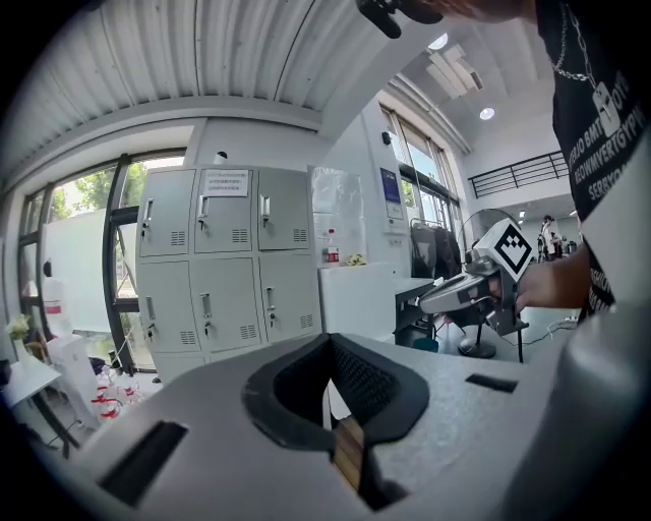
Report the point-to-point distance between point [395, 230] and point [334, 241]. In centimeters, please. 116.6 cm
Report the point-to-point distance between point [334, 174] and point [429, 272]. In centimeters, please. 164.6 cm
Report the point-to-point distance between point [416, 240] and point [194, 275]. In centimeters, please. 218.5 cm
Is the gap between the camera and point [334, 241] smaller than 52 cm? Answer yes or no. No
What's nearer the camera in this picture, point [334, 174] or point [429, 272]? Point [334, 174]
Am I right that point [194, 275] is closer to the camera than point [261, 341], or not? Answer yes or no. Yes
